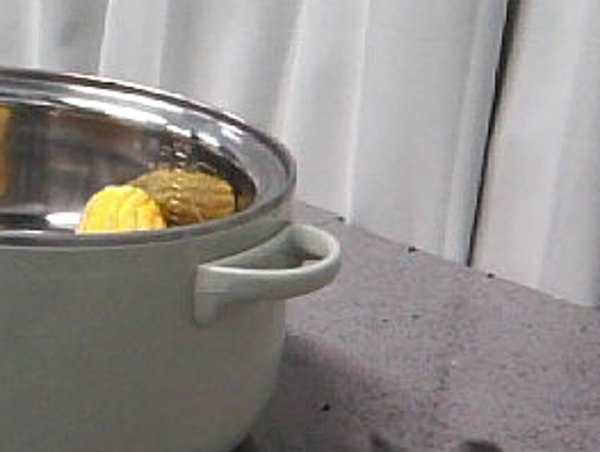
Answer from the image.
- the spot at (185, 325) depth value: 45 cm
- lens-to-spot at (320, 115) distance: 87 cm
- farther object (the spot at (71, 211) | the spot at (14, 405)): The spot at (71, 211)
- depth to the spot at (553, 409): 62 cm
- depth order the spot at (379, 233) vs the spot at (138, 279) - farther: The spot at (379, 233)
